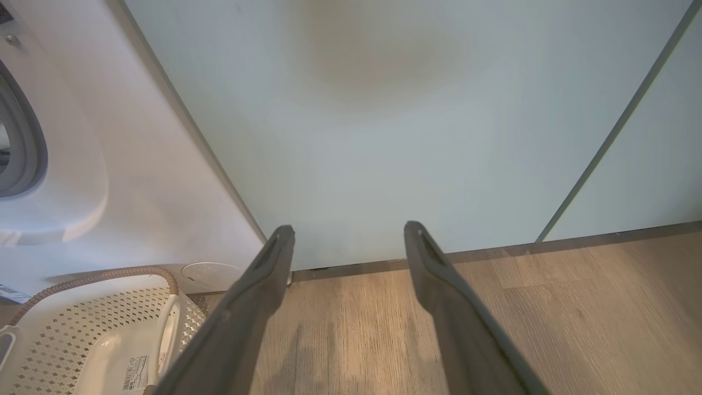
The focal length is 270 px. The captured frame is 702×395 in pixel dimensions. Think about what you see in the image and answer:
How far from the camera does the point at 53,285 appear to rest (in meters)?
0.445

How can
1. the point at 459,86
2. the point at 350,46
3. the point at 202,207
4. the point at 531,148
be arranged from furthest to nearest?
the point at 202,207, the point at 531,148, the point at 459,86, the point at 350,46

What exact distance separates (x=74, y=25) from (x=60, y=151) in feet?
0.541

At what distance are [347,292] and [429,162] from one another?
0.308 m

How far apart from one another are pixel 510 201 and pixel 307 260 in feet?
0.994

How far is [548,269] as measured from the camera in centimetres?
48.1

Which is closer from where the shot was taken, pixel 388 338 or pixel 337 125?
pixel 337 125

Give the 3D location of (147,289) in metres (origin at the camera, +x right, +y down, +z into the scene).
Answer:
(-0.334, 0.150, 0.431)

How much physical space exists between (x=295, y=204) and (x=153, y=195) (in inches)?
6.17

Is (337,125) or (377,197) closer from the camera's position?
(337,125)

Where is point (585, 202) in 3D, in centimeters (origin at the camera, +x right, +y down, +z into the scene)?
(32.6, 0.5, 36.3)

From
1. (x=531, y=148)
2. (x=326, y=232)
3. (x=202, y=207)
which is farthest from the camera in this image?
(x=326, y=232)

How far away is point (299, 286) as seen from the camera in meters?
0.514

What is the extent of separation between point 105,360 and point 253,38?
623 millimetres

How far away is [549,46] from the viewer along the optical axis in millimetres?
203

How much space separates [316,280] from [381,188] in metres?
0.285

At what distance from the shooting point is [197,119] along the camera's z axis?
0.227 meters

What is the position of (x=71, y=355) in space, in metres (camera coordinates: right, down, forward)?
(-0.494, 0.277, 0.441)

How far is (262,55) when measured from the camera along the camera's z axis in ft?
0.635

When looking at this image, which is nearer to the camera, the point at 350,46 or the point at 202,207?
the point at 350,46

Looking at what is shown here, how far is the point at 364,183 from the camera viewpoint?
304 millimetres

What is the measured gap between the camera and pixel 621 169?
0.317 m

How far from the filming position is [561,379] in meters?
0.374
